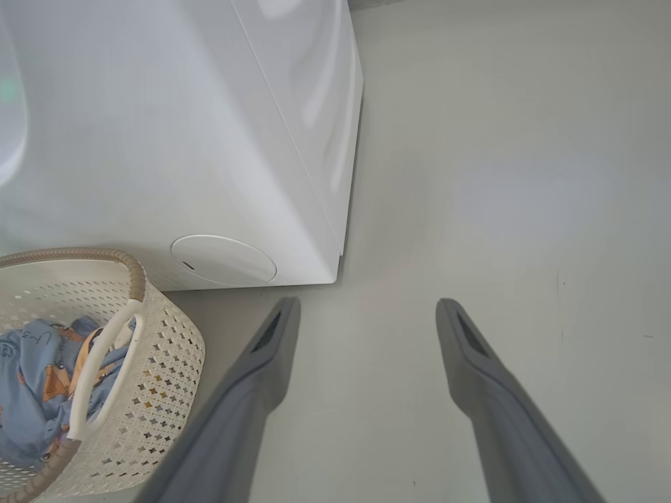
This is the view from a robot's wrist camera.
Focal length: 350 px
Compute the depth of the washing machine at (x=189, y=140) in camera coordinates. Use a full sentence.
Looking through the camera, the washing machine at (x=189, y=140) is about 224 millimetres away.
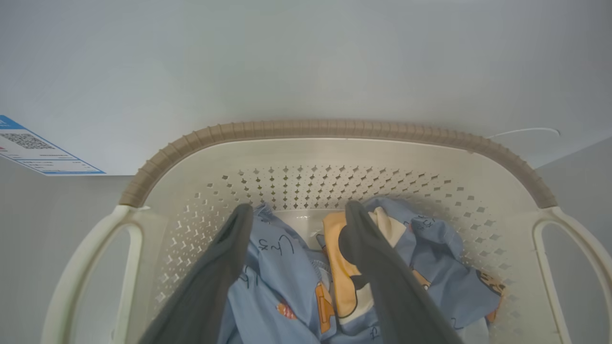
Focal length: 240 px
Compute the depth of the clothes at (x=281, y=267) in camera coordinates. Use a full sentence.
Looking through the camera, the clothes at (x=281, y=267) is about 183 millimetres away.
